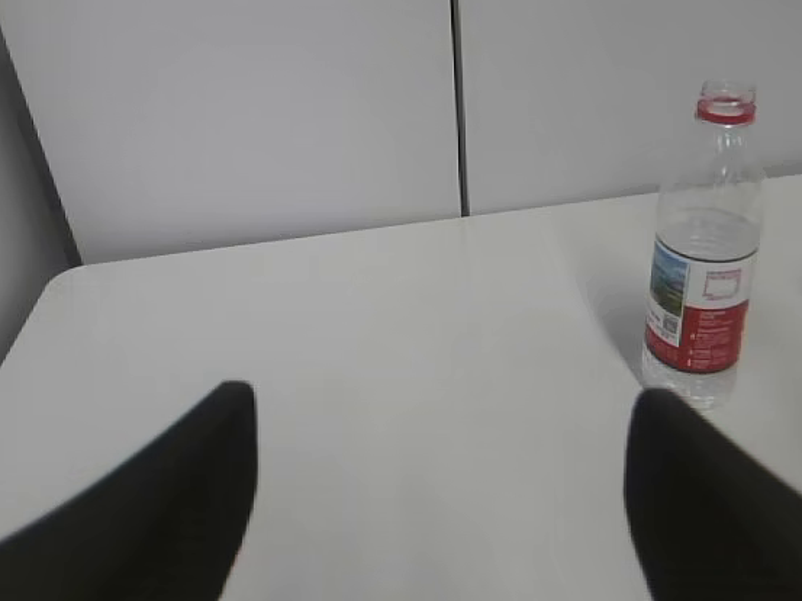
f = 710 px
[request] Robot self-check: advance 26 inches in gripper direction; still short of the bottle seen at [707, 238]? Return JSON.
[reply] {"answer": false}
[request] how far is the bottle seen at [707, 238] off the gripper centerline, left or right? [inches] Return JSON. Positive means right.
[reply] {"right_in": 6.0}
